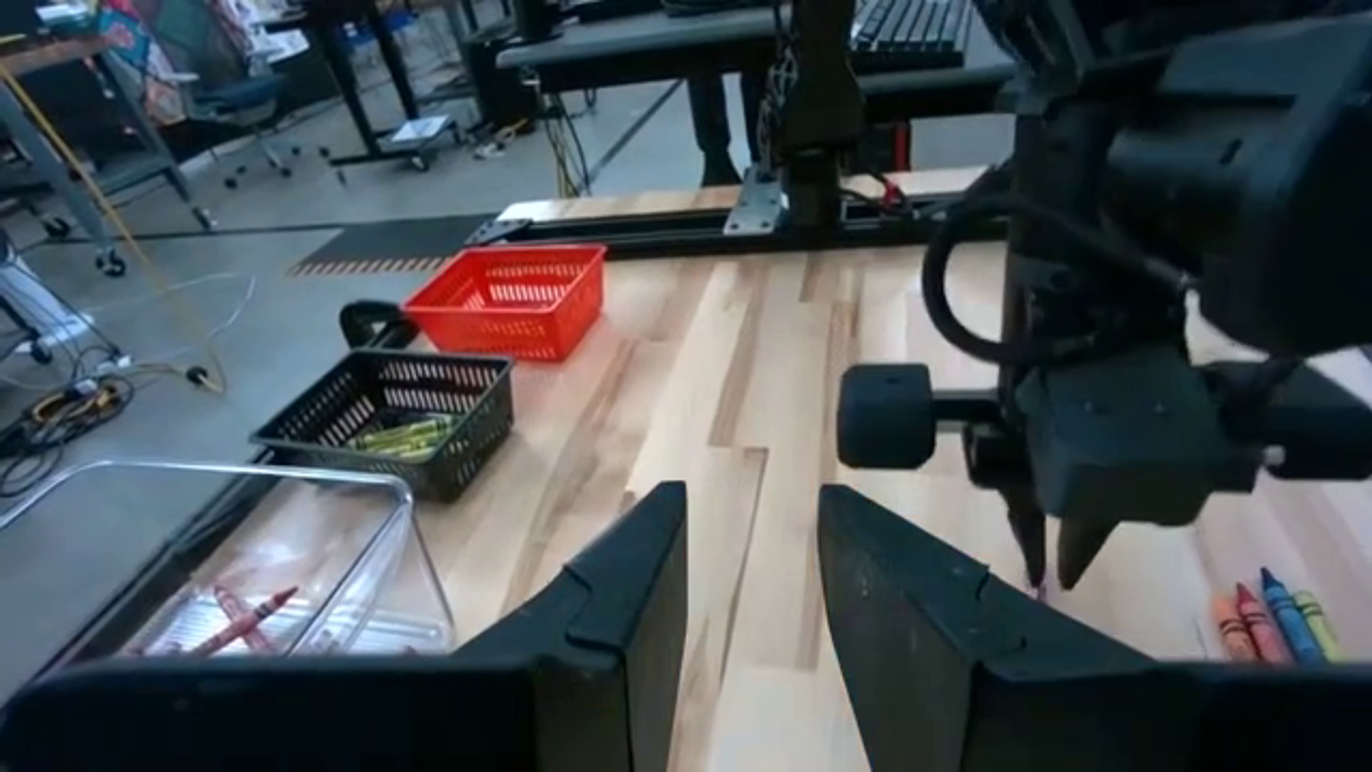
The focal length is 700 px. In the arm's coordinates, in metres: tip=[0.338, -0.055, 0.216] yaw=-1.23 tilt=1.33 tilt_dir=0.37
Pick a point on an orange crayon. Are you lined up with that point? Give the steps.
Orange crayon: at (1235, 640)
Going straight down, the gripper lands: below the picture
Error right in the picture ~ 0.199 m
Error up in the picture ~ 0.104 m
Picture right, in the arm's axes = (cos(yaw), sin(yaw)) = (cos(-1.23), sin(-1.23)) = (0.334, -0.942)
Picture up, in the arm's axes = (-sin(yaw), cos(yaw)) = (0.942, 0.334)
Move = error right * picture right + error up * picture up = 0.199 * (0.334, -0.942) + 0.104 * (0.942, 0.334) = (0.164, -0.153) m
Goal = tip + move = (0.338, -0.055) + (0.164, -0.153) = (0.502, -0.208) m
Distance to move = sqrt(0.164**2 + (-0.153)**2) = 0.224 m
Lined up (within 0.02 m)? 0.224 >= 0.02, so no
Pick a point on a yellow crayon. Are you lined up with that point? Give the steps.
Yellow crayon: at (1308, 603)
Going straight down, the gripper lands: below the picture
Error right in the picture ~ 0.237 m
Error up in the picture ~ 0.119 m
Picture right, in the arm's axes = (cos(yaw), sin(yaw)) = (cos(-1.23), sin(-1.23)) = (0.334, -0.942)
Picture up, in the arm's axes = (-sin(yaw), cos(yaw)) = (0.942, 0.334)
Move = error right * picture right + error up * picture up = 0.237 * (0.334, -0.942) + 0.119 * (0.942, 0.334) = (0.191, -0.184) m
Goal = tip + move = (0.338, -0.055) + (0.191, -0.184) = (0.529, -0.239) m
Distance to move = sqrt(0.191**2 + (-0.184)**2) = 0.265 m
Lined up (within 0.02 m)? 0.265 >= 0.02, so no
